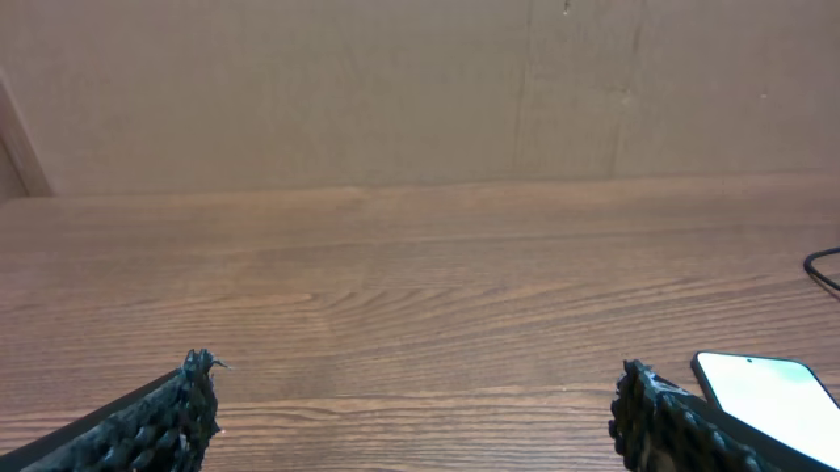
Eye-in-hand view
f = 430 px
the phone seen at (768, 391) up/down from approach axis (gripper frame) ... down by 14.8cm
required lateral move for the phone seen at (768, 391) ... right
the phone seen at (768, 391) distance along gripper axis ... 14.0cm
